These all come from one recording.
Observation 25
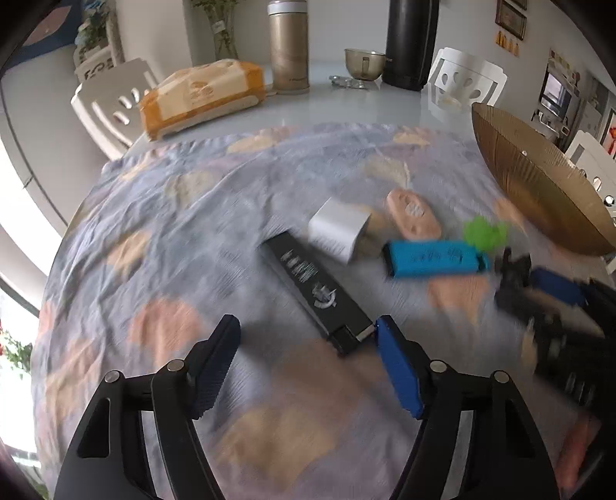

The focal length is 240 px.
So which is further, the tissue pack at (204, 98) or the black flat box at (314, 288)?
tissue pack
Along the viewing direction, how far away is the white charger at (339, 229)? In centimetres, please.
13.1
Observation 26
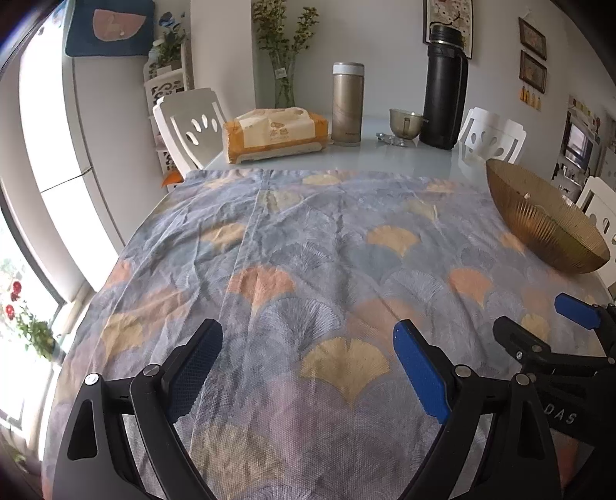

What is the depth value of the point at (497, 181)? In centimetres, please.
21.7
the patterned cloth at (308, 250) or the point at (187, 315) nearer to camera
point at (187, 315)
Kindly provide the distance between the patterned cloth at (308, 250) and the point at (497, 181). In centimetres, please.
26.0
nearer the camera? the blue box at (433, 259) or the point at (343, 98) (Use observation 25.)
blue box at (433, 259)
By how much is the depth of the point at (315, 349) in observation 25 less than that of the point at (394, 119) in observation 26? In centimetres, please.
43.9
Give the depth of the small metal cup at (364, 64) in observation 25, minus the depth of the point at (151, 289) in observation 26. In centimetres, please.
22.4
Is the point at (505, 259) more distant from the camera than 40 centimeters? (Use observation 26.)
No
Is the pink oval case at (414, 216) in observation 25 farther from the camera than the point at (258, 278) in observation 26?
No
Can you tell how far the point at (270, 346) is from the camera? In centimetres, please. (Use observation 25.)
11.7
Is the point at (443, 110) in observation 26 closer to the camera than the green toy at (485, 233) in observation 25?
No
